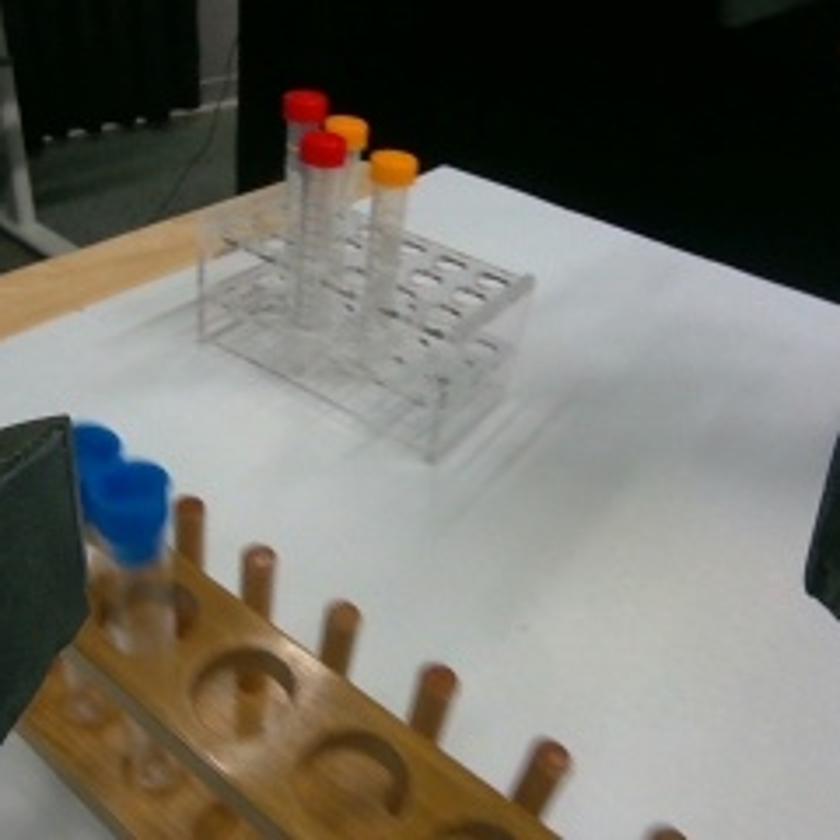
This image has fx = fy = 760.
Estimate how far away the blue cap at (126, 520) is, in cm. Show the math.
Physical size ≈ 2.2 cm
Opposite edges: (126, 460), (126, 565)
Apparent size = 565 - 460 = 105 px
Distance = focal length · physical size / apparent size = 760 · 2.2 / 105 = 15.9 cm
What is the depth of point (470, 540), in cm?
32.9
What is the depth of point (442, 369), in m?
0.338
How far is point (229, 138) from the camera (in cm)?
256.5
